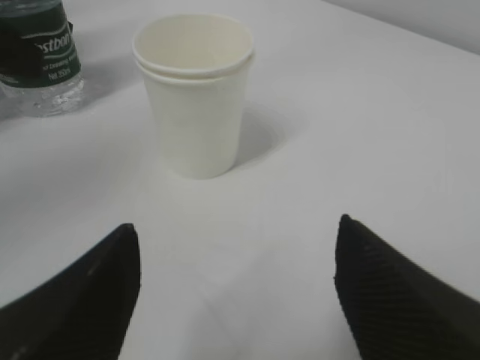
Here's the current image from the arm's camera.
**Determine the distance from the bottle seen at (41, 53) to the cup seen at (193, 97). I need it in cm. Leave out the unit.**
14.1

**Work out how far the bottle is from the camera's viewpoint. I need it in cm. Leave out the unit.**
26.6

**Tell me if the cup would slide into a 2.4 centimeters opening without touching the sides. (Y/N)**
N

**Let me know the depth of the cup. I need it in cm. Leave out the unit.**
20.0

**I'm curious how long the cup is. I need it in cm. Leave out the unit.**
10.5

